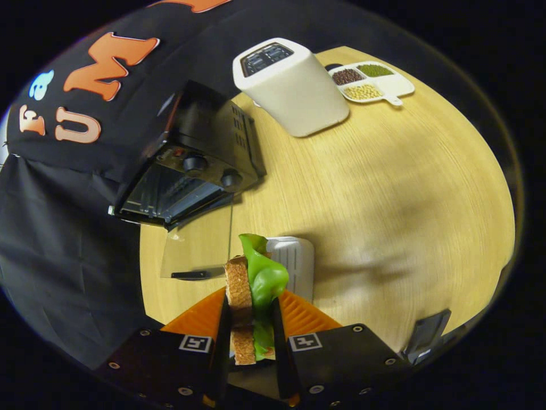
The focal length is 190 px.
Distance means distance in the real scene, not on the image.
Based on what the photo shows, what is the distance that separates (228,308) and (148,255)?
643 millimetres

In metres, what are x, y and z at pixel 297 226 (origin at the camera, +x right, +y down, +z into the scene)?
(0.037, 0.037, 0.275)

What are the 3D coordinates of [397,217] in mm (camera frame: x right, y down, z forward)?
(163, 16, 201)

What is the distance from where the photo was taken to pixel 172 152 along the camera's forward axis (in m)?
0.207

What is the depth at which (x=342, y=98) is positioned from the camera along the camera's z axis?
22.5 cm

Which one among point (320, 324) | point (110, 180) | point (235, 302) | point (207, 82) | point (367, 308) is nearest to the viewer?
point (320, 324)

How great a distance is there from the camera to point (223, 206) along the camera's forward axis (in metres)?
0.374

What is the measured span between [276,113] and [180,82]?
1.543ft

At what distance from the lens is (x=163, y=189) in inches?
17.89

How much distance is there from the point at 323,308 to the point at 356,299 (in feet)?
0.172

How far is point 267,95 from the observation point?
0.209m

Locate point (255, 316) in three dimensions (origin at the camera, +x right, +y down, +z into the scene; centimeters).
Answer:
(-0.9, 8.6, 10.4)

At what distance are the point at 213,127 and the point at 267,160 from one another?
0.406 feet

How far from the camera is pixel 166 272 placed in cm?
44.4

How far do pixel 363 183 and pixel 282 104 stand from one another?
0.166m

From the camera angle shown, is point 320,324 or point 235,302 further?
point 235,302

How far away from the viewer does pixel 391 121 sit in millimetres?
223

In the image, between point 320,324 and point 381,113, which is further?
point 381,113

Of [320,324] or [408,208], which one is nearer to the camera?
[320,324]

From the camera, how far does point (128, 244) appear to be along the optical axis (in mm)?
863

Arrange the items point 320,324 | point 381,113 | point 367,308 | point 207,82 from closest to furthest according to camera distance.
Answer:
point 320,324 → point 367,308 → point 381,113 → point 207,82

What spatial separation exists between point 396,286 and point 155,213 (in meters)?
0.531

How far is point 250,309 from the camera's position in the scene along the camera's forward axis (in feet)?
0.340
